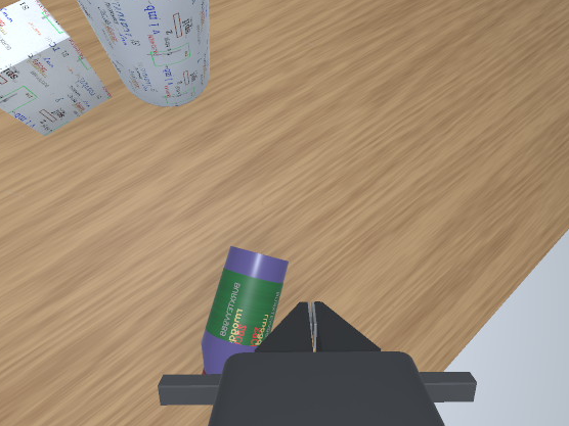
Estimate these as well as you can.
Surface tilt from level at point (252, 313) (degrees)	6
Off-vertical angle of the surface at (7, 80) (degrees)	0
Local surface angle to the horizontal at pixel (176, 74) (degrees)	90
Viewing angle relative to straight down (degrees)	14
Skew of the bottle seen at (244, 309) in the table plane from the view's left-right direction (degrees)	75
